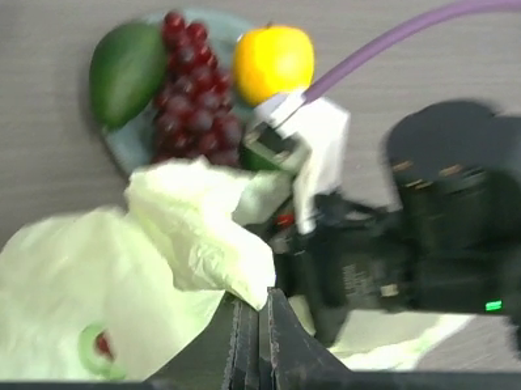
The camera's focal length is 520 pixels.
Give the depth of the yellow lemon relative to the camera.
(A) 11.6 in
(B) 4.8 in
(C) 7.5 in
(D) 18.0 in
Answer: (D)
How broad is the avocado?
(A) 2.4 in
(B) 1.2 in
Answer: (A)
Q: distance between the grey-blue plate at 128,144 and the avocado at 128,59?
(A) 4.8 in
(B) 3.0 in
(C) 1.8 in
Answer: (B)
